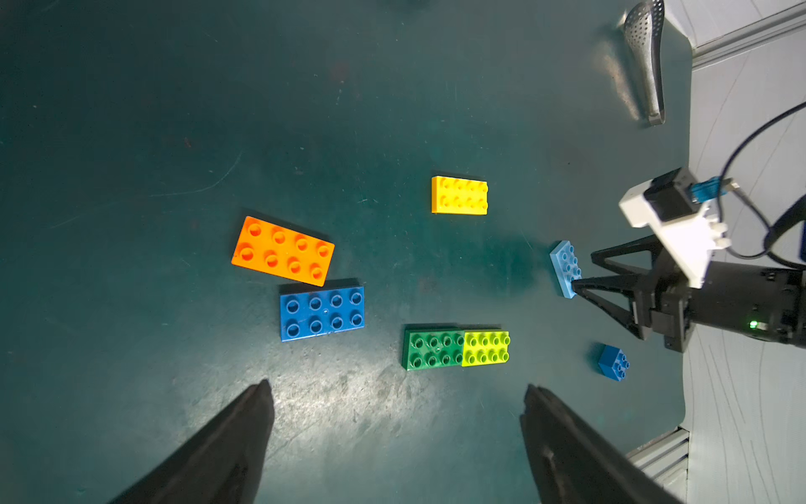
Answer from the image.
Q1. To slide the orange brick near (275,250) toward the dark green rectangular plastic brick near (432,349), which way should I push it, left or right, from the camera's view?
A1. Right

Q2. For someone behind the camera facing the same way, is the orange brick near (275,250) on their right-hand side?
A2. No

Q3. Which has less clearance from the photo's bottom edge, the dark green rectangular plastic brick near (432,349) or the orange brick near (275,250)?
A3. The dark green rectangular plastic brick

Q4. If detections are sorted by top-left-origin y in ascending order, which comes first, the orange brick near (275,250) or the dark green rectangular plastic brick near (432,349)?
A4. The orange brick

